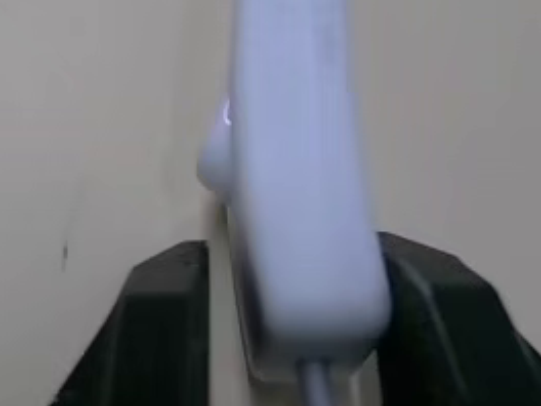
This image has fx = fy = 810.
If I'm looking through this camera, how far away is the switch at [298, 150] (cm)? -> 8.6 centimeters
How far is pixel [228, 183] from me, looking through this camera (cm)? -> 9.3 centimeters
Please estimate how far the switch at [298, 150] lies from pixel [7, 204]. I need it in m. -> 0.045 meters
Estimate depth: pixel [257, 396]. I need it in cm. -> 10.4 centimeters
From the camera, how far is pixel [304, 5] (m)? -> 0.095 meters
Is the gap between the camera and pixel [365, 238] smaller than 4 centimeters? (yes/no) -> no
